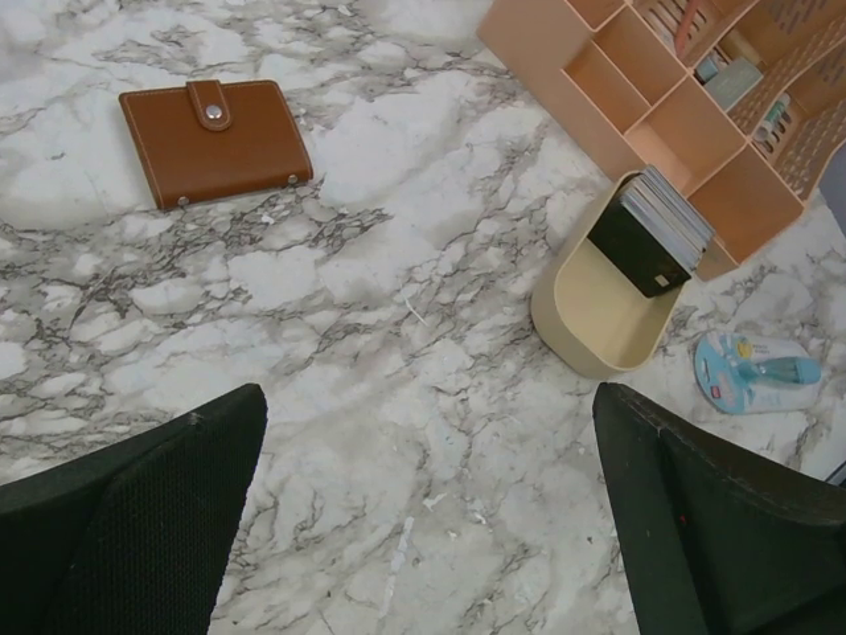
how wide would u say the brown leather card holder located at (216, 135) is 10.3 cm
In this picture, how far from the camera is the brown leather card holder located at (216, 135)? 37.8 cm
